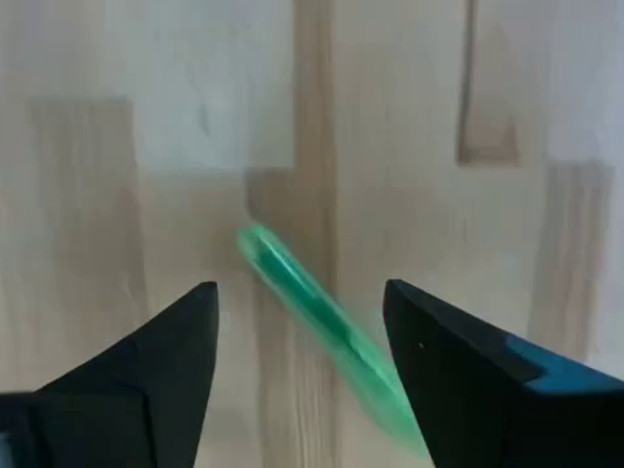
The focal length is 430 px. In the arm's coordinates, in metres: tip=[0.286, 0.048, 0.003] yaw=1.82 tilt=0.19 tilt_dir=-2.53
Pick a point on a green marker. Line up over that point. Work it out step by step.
Green marker: at (365, 365)
Spot straight below the gripper: (308, 286)
Error right in the image ≈ 0.017 m
Error up in the image ≈ -0.023 m
Image right, in the arm's axes = (cos(yaw), sin(yaw)) = (cos(1.82), sin(1.82)) = (-0.247, 0.969)
Image up, in the arm's axes = (-sin(yaw), cos(yaw)) = (-0.969, -0.247)
Move = error right * image right + error up * image up = 0.017 * (-0.247, 0.969) + (-0.023) * (-0.969, -0.247) = (0.018, 0.022) m
Goal = tip + move = (0.286, 0.048) + (0.018, 0.022) = (0.304, 0.070) m
Length of the move = sqrt(0.018^2 + 0.022^2) = 0.028 m
Lined up already (within 0.02 m)? 0.028 >= 0.02, so no
